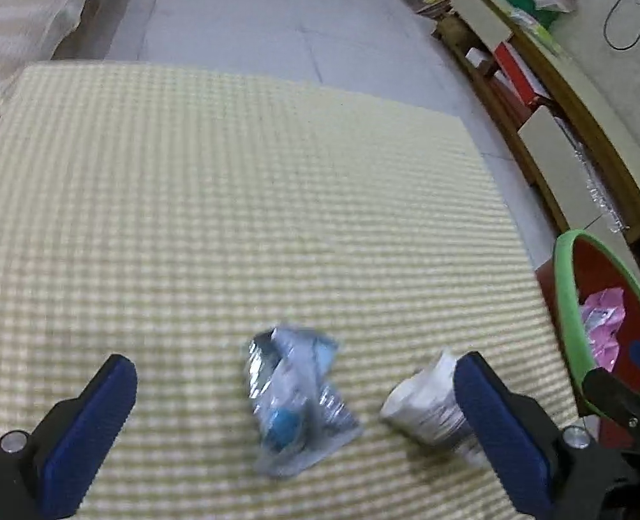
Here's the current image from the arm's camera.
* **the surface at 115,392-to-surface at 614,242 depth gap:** 91.0 centimetres
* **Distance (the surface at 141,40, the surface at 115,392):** 132.2 centimetres
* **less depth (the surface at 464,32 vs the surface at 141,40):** The surface at 141,40
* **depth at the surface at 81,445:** 7.1 centimetres
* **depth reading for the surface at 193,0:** 126.5 centimetres
